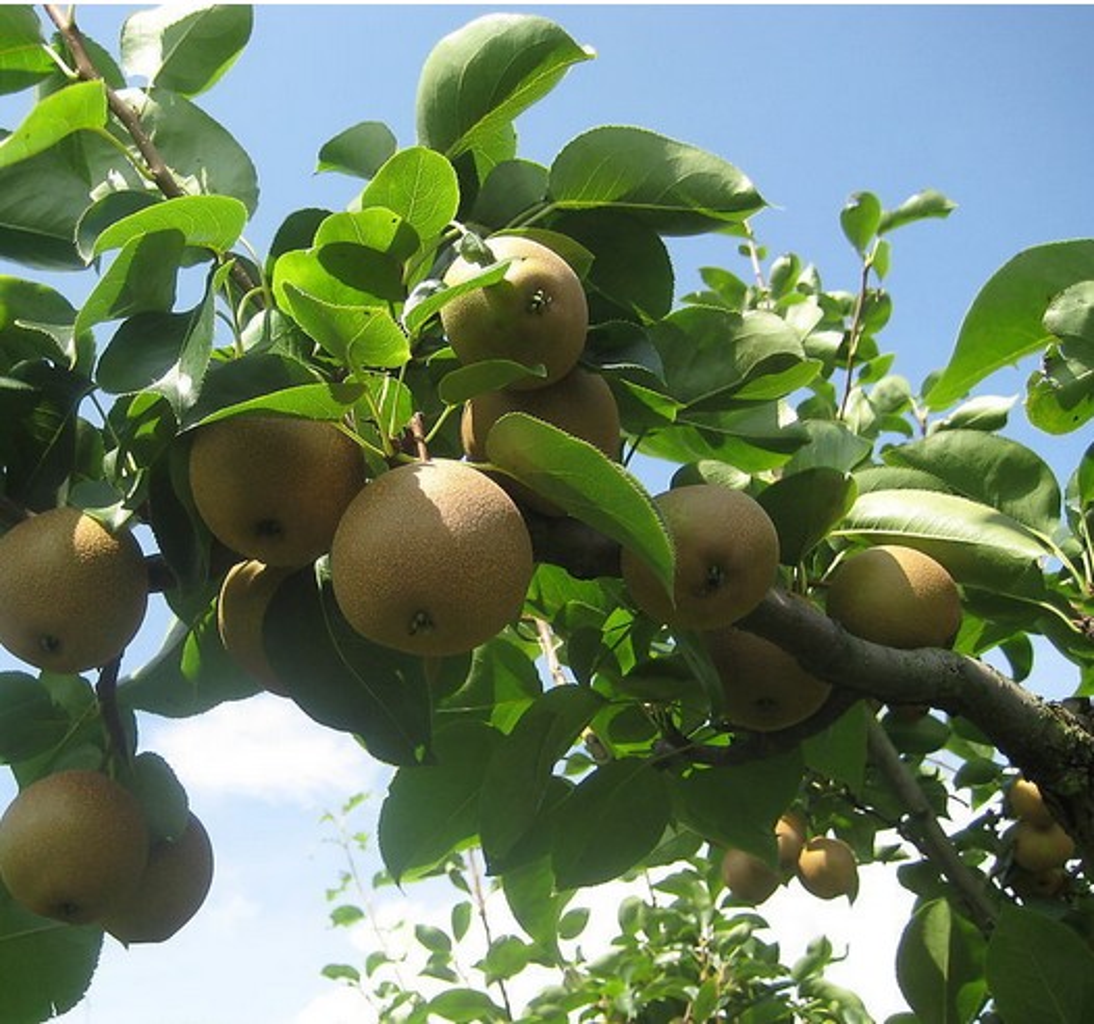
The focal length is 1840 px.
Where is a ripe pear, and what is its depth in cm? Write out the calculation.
Position in the image: (431, 558)
Opposite edges: (333, 587), (527, 529)
Size in pixels = √((527 - 333)² + (587 - 529)²) = 202 px
Physical size ≈ 8.5 cm
Distance = focal length · physical size / size in pixels = 1840 · 8.5 / 202 = 77.4 cm
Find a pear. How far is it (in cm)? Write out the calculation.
Position in the image: (708, 558)
Opposite edges: (660, 621), (751, 498)
Size in pixels = √((751 - 660)² + (621 - 498)²) = 153 px
Physical size ≈ 7.0 cm
Distance = focal length · physical size / size in pixels = 1840 · 7.0 / 153 = 84.2 cm
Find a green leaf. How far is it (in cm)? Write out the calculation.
Position in the image: (949, 533)
Opposite edges: (851, 506), (1043, 558)
Size in pixels = √((1043 - 851)² + (558 - 506)²) = 199 px
Physical size ≈ 10.6 cm
Distance = focal length · physical size / size in pixels = 1840 · 10.6 / 199 = 98.0 cm
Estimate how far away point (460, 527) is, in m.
0.768
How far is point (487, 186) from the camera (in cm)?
90.8
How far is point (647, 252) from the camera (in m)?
0.908
